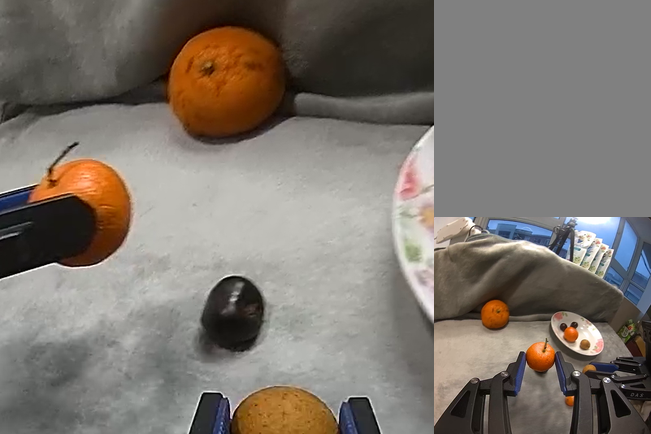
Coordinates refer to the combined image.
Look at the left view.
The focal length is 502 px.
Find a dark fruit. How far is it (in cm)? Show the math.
Position in the image: (232, 312)
Edges: (222, 348), (245, 278)
Apparent size = √((245 - 222)² + (348 - 278)²) = 74 px
Physical size ≈ 3.0 cm
Distance = focal length × physical size / apparent size = 502 × 3.0 / 74 = 20.4 cm
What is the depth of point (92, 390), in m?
0.207
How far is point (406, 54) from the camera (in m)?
0.248
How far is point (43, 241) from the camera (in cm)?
13.1
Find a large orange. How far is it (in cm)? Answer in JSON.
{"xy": [227, 81], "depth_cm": 26.9}
